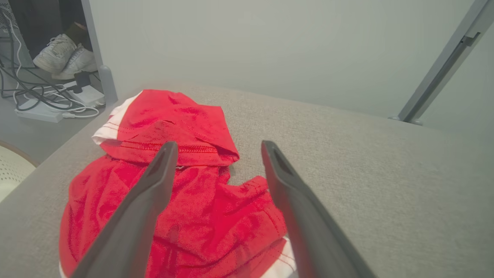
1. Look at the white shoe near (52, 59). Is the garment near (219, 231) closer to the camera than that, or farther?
closer
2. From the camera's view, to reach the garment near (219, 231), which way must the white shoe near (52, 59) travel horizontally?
right
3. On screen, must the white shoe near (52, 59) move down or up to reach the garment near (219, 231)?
down
